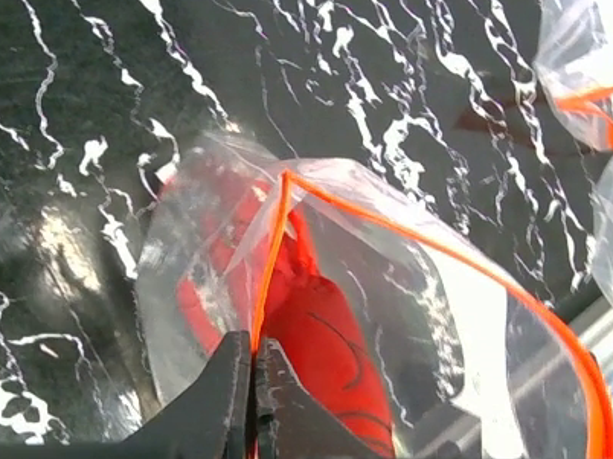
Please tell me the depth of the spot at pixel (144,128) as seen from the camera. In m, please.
0.351 m
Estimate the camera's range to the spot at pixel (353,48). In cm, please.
42.5 cm
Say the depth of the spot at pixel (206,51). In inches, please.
14.6 in
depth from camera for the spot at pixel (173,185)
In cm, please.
36.0 cm
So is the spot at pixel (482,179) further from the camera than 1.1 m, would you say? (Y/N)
N
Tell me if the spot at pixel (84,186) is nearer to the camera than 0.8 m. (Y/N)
Y
